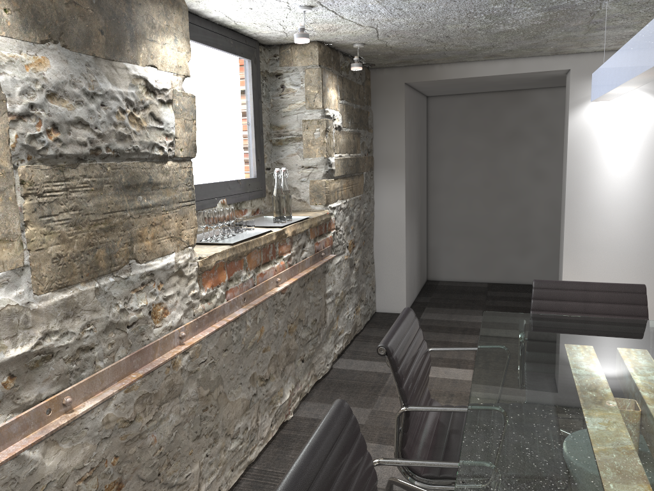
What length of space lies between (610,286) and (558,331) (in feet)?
1.45

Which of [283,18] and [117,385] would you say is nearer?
[117,385]

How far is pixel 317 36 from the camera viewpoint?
11.3 feet

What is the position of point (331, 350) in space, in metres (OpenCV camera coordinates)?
(0.03, 0.70, 3.81)

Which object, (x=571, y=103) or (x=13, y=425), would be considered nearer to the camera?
(x=13, y=425)

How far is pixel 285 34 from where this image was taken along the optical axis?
335 cm

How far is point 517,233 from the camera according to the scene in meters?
6.00

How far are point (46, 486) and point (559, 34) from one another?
12.0ft

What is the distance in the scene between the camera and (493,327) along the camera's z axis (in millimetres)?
2374

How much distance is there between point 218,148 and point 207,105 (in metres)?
0.24

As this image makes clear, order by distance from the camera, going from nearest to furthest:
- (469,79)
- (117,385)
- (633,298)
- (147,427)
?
(117,385) < (147,427) < (633,298) < (469,79)

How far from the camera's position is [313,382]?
354cm

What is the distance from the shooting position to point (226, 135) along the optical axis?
10.5 feet

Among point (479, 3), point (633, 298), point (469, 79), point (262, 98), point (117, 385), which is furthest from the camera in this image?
point (469, 79)

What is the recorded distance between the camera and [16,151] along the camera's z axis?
138 cm

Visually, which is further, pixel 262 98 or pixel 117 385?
pixel 262 98

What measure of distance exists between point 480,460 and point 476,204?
4.97 meters

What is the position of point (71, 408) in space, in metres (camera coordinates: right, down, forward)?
(-0.69, 0.44, 1.53)

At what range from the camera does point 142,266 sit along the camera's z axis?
6.10ft

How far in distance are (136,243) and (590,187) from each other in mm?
3803

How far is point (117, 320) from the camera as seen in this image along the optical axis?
68.0 inches

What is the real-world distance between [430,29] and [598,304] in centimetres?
184

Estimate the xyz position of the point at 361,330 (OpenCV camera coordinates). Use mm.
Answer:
(287, 698, 4669)
